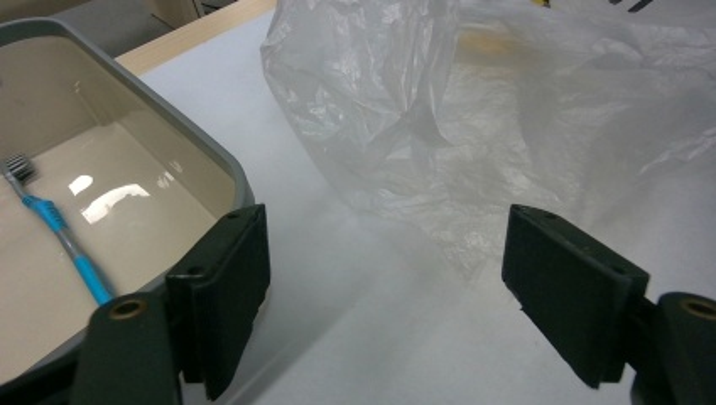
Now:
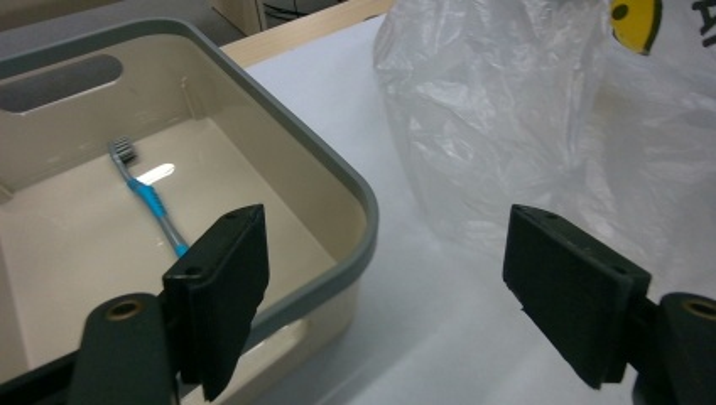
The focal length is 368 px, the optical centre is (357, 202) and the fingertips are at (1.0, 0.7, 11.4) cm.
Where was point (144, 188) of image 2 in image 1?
[40, 203]
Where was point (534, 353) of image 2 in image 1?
[452, 314]
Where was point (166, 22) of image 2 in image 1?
[39, 23]
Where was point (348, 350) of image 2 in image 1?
[266, 337]
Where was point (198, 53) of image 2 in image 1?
[81, 54]
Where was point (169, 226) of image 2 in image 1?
[68, 239]
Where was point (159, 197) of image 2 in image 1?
[59, 211]
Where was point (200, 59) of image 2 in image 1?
[86, 61]
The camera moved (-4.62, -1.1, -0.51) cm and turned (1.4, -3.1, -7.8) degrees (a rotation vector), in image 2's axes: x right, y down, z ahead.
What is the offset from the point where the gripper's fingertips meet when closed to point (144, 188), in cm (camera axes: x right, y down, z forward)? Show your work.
In image 1: (40, 203)
Lens distortion: small
Without the rotation = (40, 203) rotated by (-1.4, 3.1, 7.8) degrees = (75, 172)
Disparity in x = 75 − 144 = -69 px
Pixels from centre = 75 − 357 = -282 px
Depth = (focal length × move right − pixels from centre × move ahead) / disparity = (368 × (-4.62) − (-282) × (-0.51)) / (-69) = (-1700.16 − 143.82) / (-69) = -1843.98 / (-69) = 26.7 cm
Right of the camera ≈ -15.6 cm
Down from the camera ≈ -1.1 cm
From the fingertips = (right, down, depth) − fingertips = (-15.6, -1.1, 26.7) − (1.0, 0.7, 11.4) = (-16.6, -1.8, 15.3) cm
Would the fingertips close on that exact spot? no
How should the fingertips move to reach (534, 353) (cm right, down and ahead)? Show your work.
In image 1: (452, 314)
Lens distortion: small
Without the rotation = (452, 314) rotated by (-1.4, 3.1, 7.8) degrees = (457, 339)
Disparity in x = 457 − 534 = -77 px
Pixels from centre = 457 − 357 = 100 px
Depth = (focal length × move right − pixels from centre × move ahead) / disparity = (368 × (-4.62) − 100 × (-0.51)) / (-77) = (-1700.16 − (-51)) / (-77) = -1649.16 / (-77) = 21.4 cm
Right of the camera ≈ 10.4 cm
Down from the camera ≈ 8.9 cm
From the fingertips = (right, down, depth) − fingertips = (10.4, 8.9, 21.4) − (1.0, 0.7, 11.4) = (9.4, 8.2, 10.0) cm
Would the fingertips close on that exact spot? no
